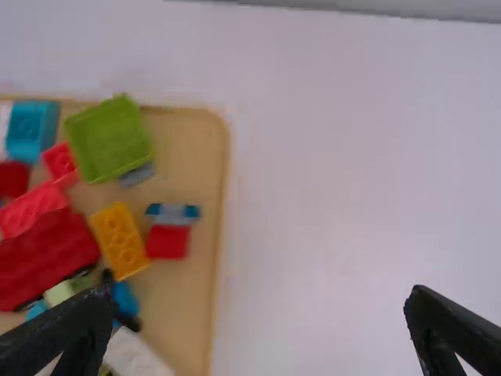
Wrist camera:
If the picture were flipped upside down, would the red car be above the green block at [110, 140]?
yes
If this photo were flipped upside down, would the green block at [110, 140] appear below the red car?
yes
